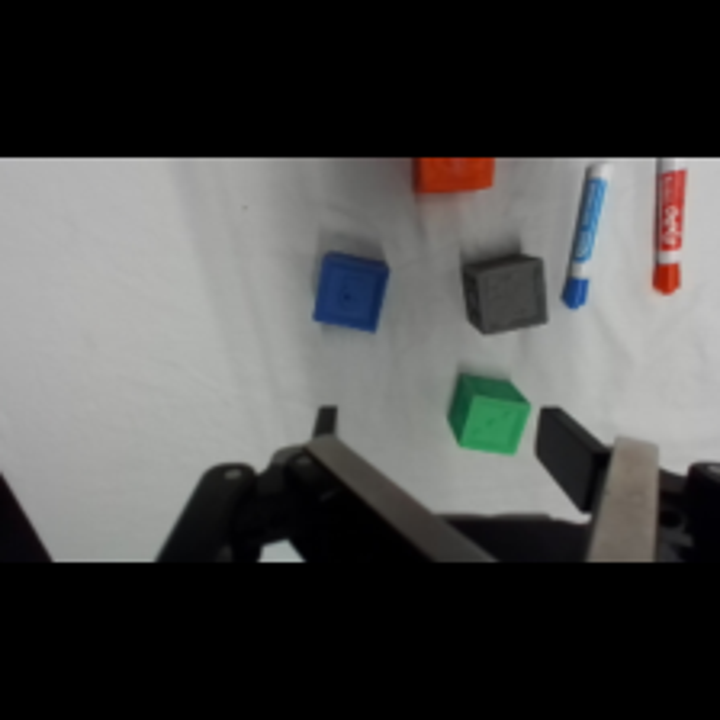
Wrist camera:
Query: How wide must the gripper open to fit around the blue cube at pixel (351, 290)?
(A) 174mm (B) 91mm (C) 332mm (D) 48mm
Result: D
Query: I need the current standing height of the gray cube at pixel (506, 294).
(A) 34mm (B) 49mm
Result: B
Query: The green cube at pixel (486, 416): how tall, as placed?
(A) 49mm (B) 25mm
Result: A
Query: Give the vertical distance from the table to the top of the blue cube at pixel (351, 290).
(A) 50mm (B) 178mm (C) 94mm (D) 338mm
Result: A
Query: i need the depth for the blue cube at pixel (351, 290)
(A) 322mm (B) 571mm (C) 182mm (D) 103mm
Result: A
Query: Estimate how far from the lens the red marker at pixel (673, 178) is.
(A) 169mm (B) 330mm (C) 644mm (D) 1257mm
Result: B
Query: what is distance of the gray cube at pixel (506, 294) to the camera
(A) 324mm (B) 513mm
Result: A
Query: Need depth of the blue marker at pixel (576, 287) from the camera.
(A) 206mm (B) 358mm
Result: B
